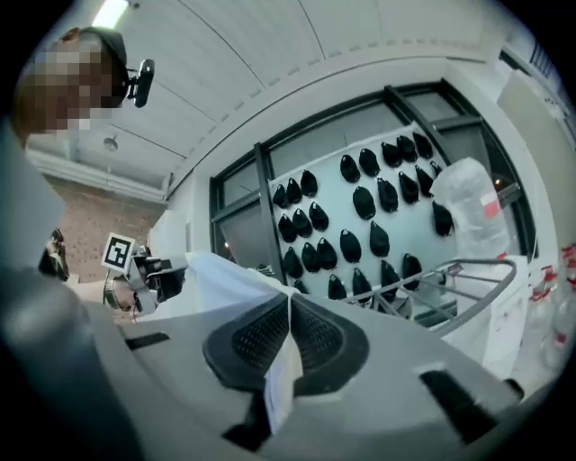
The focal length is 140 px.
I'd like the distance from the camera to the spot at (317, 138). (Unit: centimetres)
137

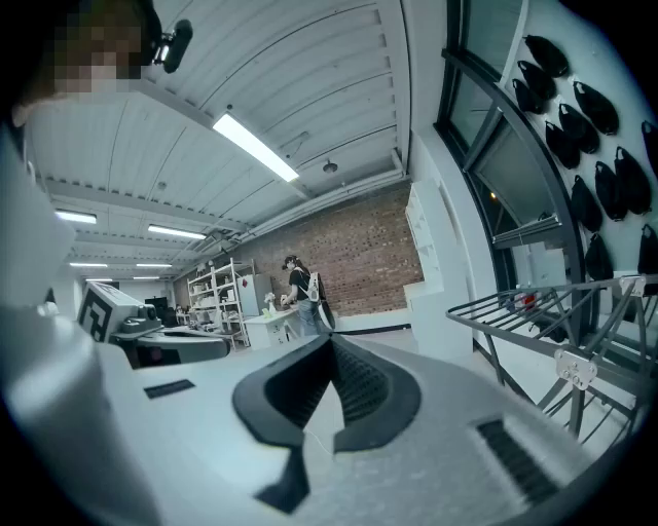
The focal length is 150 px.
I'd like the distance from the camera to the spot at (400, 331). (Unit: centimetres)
233

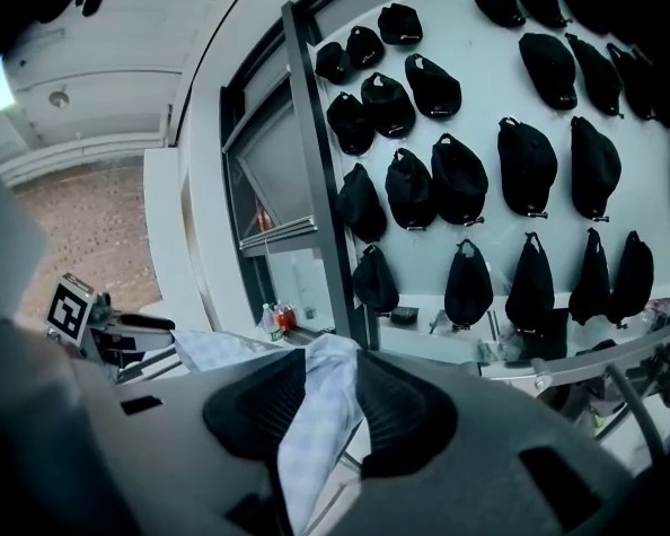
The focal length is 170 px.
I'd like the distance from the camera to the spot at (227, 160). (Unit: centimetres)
102

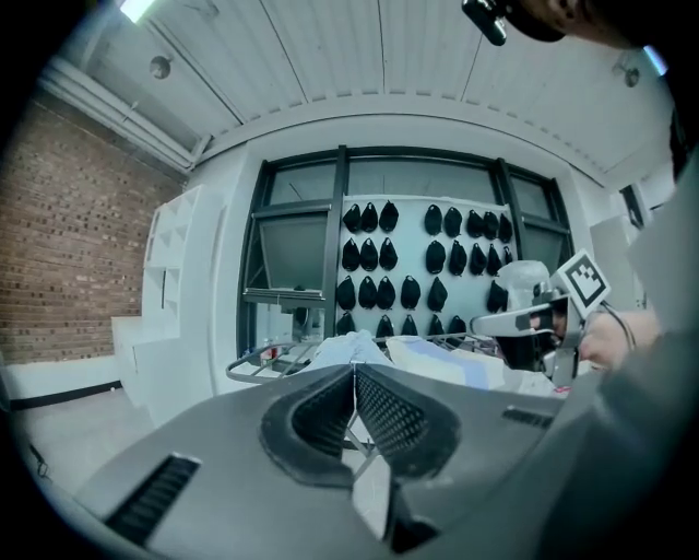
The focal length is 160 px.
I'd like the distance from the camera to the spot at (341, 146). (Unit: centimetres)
138

